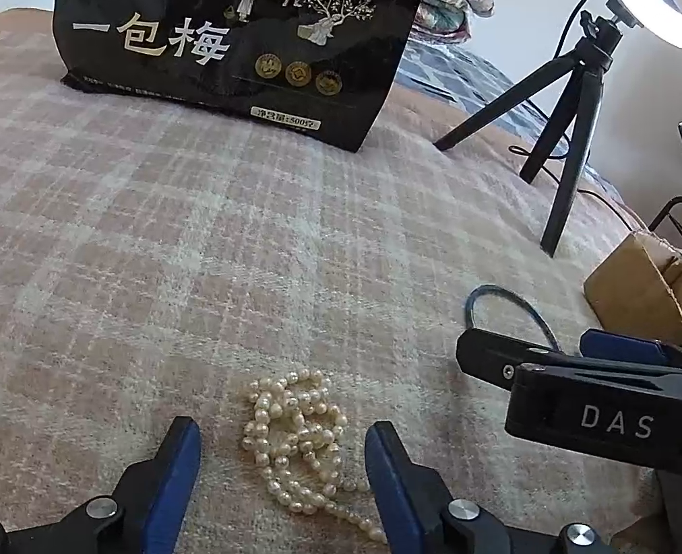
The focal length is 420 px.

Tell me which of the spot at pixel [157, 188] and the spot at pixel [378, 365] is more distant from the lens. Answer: the spot at pixel [157, 188]
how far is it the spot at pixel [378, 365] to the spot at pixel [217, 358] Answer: 61 mm
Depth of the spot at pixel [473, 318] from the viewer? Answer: 201 mm
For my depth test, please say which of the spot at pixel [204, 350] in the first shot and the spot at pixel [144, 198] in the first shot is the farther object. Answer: the spot at pixel [144, 198] in the first shot
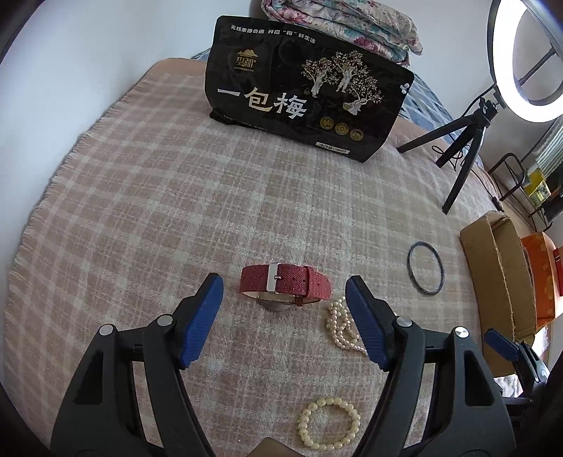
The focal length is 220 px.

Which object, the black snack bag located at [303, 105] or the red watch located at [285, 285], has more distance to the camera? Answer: the black snack bag
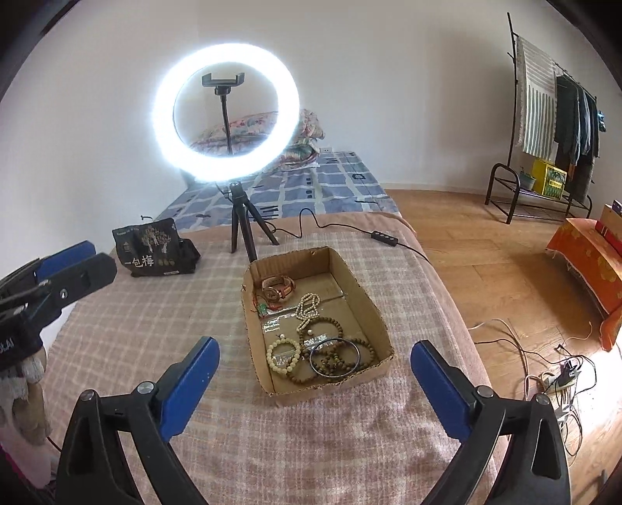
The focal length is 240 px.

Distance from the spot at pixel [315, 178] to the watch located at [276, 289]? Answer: 763 mm
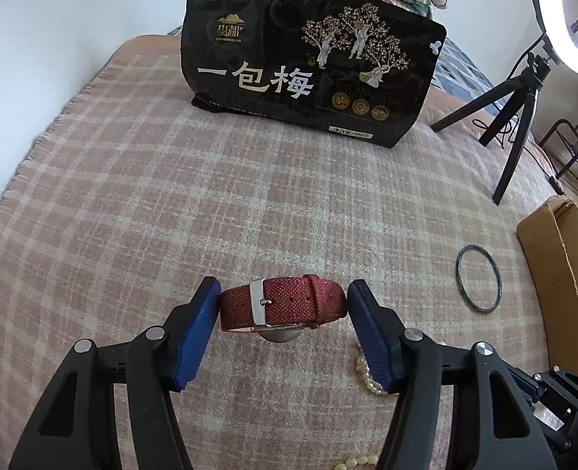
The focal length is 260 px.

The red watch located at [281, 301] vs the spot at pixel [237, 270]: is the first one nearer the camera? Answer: yes
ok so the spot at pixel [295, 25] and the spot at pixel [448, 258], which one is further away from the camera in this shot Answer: the spot at pixel [448, 258]
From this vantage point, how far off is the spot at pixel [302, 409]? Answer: 135 mm
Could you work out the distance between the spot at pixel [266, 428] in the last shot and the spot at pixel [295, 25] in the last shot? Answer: 297 mm
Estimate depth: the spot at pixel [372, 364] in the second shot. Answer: 155 mm
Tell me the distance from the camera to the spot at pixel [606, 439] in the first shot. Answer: 87 mm
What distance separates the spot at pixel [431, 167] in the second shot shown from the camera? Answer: 337 mm
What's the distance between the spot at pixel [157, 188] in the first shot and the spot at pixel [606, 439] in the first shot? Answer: 202 mm
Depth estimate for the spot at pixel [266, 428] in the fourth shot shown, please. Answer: 126 mm
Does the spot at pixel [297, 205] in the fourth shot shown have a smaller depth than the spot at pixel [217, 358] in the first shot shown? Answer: no
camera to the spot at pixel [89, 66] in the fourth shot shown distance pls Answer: 234 mm
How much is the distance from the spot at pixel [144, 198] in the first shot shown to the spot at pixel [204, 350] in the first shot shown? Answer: 86 mm
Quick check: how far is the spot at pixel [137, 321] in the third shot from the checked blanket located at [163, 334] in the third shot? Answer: 98 mm
